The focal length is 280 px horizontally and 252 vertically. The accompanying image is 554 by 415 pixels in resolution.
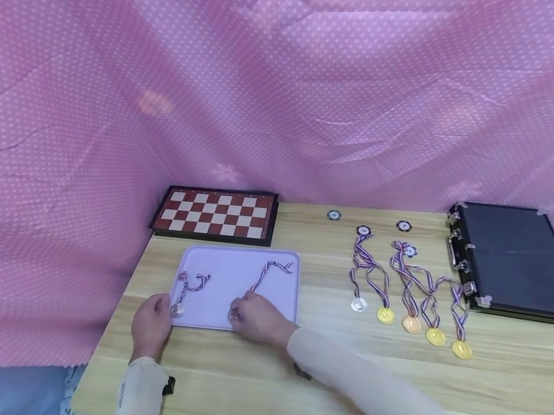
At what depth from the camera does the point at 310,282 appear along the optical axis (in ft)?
2.183

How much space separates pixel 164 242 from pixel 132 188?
183mm

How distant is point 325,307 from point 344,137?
0.414 meters

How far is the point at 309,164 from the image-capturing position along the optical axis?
65.5 cm

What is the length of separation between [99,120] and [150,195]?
0.896 ft

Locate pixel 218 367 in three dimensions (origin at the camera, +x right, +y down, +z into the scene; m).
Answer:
(-0.119, 0.363, 0.567)

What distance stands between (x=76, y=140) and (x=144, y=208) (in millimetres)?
281

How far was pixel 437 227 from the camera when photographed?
757 mm

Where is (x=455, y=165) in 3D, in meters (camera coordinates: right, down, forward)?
(0.400, -0.104, 0.621)

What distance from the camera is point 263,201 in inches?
30.78

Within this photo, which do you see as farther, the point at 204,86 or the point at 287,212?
the point at 287,212

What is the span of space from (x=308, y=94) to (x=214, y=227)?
0.440 metres

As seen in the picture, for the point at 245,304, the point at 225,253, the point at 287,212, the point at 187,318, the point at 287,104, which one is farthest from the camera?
the point at 287,212

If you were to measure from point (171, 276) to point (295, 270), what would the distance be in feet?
1.024

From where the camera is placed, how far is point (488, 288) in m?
0.581

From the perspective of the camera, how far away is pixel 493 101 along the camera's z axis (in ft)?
1.561

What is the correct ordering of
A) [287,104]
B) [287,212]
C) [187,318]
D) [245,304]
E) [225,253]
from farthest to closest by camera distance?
1. [287,212]
2. [225,253]
3. [187,318]
4. [245,304]
5. [287,104]

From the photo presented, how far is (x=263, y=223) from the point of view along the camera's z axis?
73.3cm

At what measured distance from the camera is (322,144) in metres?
0.581

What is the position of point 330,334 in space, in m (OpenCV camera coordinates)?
(0.115, 0.301, 0.590)

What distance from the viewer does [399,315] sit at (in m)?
0.612

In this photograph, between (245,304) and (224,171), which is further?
(224,171)
